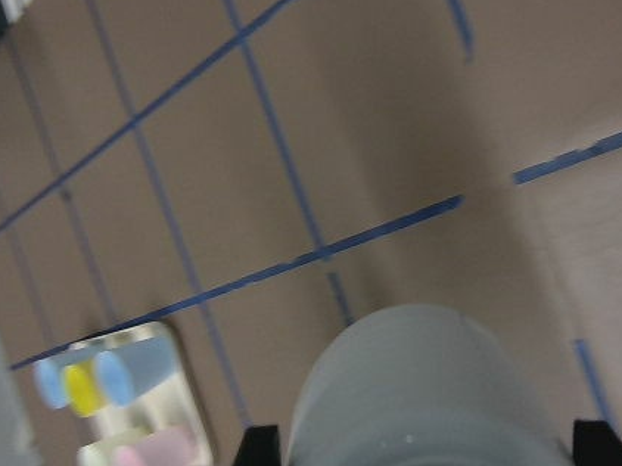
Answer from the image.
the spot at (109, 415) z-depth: 113.3 centimetres
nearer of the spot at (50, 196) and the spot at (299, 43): The spot at (299, 43)
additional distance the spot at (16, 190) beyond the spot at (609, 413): 65.6 centimetres
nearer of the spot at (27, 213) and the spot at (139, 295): The spot at (139, 295)
